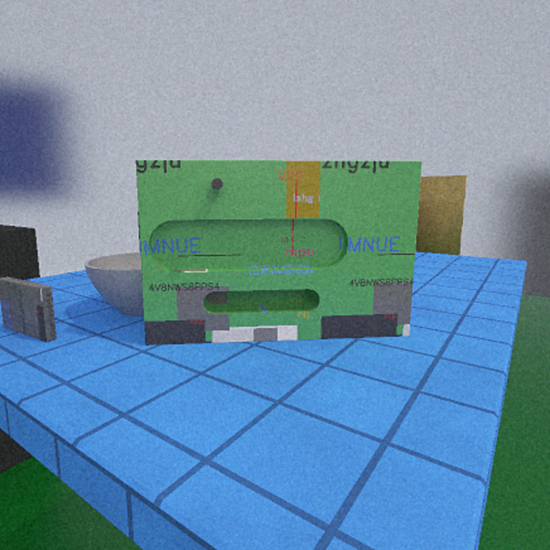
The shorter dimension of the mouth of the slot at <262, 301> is 2 cm.
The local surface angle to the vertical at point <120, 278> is 13 deg.
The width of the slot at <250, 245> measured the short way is 4 cm.
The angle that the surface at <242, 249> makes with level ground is 90 deg.
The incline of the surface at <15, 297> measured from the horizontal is 90 deg.
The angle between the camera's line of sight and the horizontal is 12 deg.
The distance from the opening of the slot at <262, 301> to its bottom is 3 cm.
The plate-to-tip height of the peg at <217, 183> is 2 cm.
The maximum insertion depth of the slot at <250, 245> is 1 cm.
